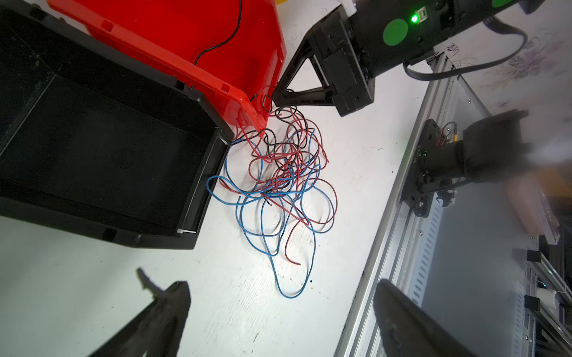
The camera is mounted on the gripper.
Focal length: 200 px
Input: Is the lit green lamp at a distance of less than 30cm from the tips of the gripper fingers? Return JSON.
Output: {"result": true}
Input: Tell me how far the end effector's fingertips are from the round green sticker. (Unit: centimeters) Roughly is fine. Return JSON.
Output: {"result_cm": 18}
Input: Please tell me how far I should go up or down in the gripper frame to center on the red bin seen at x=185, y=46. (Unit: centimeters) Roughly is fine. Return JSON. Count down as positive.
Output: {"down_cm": -11}
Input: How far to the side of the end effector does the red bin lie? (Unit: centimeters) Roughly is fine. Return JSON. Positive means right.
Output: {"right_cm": -12}
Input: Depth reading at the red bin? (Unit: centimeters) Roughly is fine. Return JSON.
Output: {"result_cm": 24}
